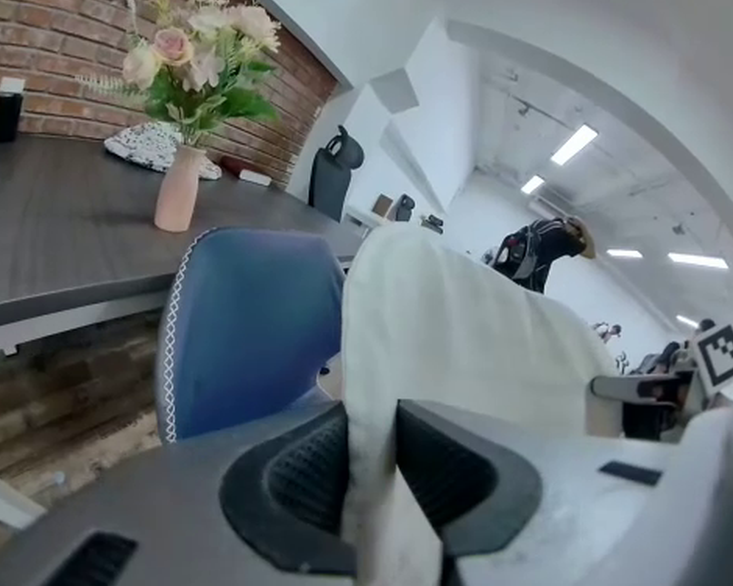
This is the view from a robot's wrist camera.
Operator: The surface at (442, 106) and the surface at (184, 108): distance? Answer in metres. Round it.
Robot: Around 2.80 metres
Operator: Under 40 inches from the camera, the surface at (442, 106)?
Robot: No
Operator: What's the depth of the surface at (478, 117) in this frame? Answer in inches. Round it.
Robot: Around 128 inches
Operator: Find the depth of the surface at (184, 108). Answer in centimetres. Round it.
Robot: Around 19 centimetres
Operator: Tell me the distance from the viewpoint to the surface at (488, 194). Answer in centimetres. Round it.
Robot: Around 499 centimetres
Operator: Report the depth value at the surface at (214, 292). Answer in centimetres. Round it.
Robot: Around 26 centimetres
